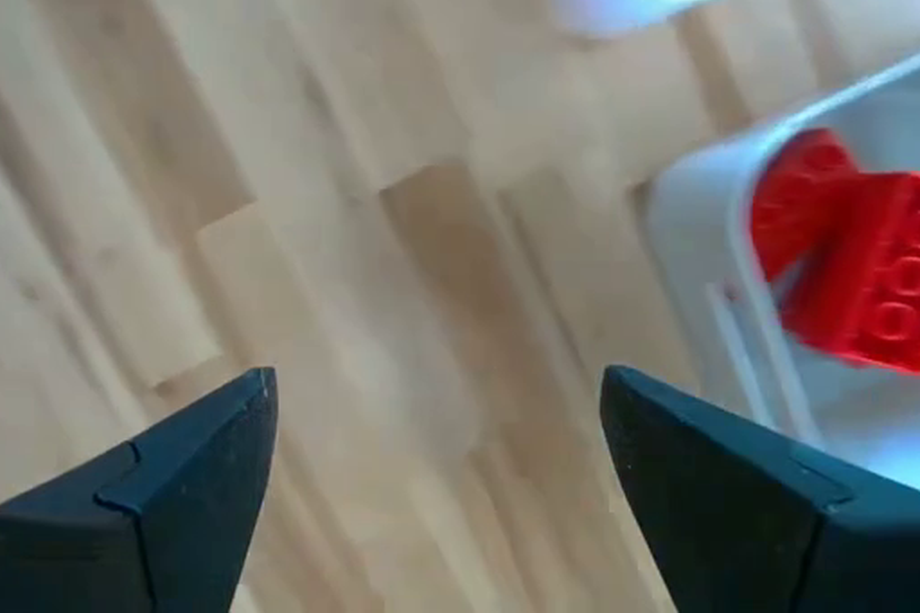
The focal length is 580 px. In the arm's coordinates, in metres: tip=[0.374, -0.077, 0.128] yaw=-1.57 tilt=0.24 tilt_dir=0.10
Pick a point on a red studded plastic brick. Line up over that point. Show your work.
Red studded plastic brick: at (800, 189)
Going straight down, the gripper lands at: (425, 295)
Gap right in the picture ≈ 0.137 m
Gap up in the picture ≈ 0.044 m
Picture right, in the arm's axes = (cos(yaw), sin(yaw)) = (cos(-1.57), sin(-1.57)) = (0.001, -1.000)
Picture up, in the arm's axes = (-sin(yaw), cos(yaw)) = (1.000, 0.001)
Move = gap right × picture right + gap up × picture up = 0.137 × (0.001, -1.000) + 0.044 × (1.000, 0.001) = (0.044, -0.137) m
Goal = tip + move = (0.374, -0.077) + (0.044, -0.137) = (0.418, -0.214) m
Length of the move = √(0.044² + (-0.137)²) = 0.144 m
Lined up already (within 0.02 m)? 0.144 ≥ 0.02, so no
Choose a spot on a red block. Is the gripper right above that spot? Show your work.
Red block: at (868, 306)
Going straight down, the gripper lands at: (425, 295)
Gap right in the picture ≈ 0.151 m
Gap up in the picture ≈ 0.003 m
Picture right, in the arm's axes = (cos(yaw), sin(yaw)) = (cos(-1.57), sin(-1.57)) = (0.001, -1.000)
Picture up, in the arm's axes = (-sin(yaw), cos(yaw)) = (1.000, 0.001)
Move = gap right × picture right + gap up × picture up = 0.151 × (0.001, -1.000) + 0.003 × (1.000, 0.001) = (0.003, -0.151) m
Goal = tip + move = (0.374, -0.077) + (0.003, -0.151) = (0.377, -0.228) m
Length of the move = √(0.003² + (-0.151)²) = 0.151 m
Lined up (within 0.02 m)? 0.151 ≥ 0.02, so no
